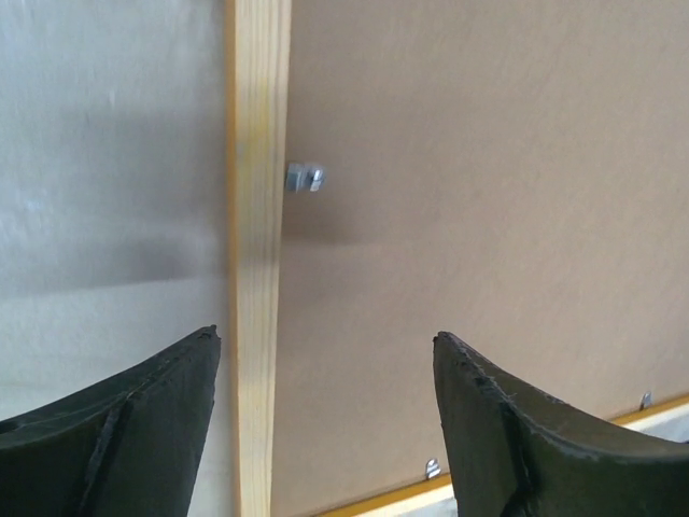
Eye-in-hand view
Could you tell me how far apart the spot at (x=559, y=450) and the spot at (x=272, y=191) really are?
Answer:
Around 120 mm.
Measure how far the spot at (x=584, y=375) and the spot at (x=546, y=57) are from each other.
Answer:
Around 219 mm.
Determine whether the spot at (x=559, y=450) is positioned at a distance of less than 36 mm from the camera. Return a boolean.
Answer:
False
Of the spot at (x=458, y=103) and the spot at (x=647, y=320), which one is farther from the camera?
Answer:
The spot at (x=647, y=320).
